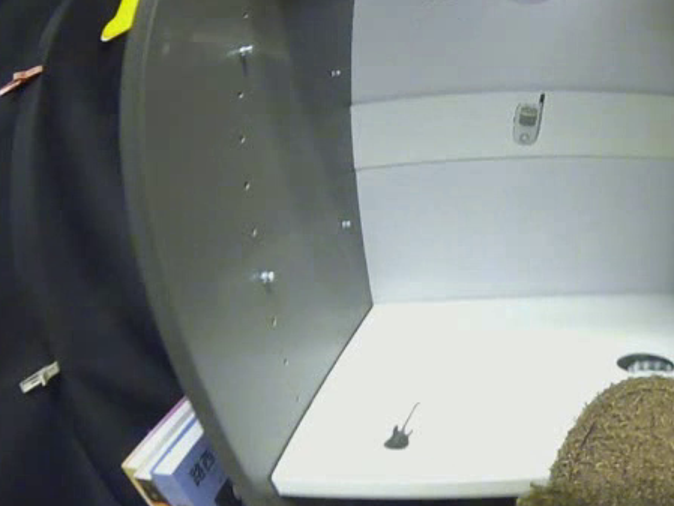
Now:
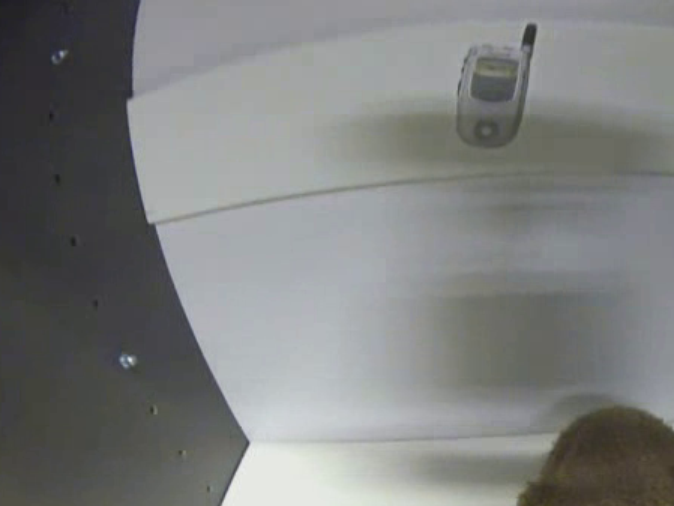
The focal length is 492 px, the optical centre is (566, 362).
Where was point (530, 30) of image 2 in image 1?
[542, 96]
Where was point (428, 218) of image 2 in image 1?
[497, 177]
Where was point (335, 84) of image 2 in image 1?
[460, 117]
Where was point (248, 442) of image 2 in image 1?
[374, 303]
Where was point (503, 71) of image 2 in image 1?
[532, 113]
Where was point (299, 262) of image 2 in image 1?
[433, 195]
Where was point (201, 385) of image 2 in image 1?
[359, 262]
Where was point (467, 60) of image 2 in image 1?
[516, 109]
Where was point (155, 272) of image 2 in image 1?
[349, 196]
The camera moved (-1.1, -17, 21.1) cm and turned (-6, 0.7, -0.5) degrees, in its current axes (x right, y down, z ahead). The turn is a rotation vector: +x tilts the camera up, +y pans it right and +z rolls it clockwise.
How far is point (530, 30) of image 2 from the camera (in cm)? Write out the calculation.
Match in image 1: (542, 96)
Lens distortion: too large to triangulate
Estimated depth ≈ 13.7 cm
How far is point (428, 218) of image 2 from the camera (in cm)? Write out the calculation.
Match in image 1: (497, 177)
Lens distortion: too large to triangulate
Estimated depth ≈ 18.2 cm
